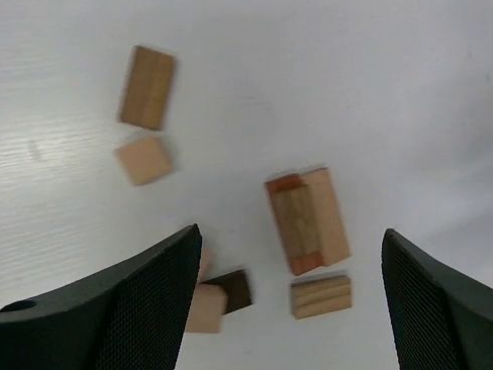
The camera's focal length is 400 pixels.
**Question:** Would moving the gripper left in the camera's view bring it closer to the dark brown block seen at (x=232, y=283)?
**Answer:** yes

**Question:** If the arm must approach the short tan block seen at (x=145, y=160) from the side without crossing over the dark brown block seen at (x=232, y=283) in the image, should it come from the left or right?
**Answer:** left

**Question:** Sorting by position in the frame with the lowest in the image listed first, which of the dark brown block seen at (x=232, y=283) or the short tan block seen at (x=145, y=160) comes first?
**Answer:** the dark brown block

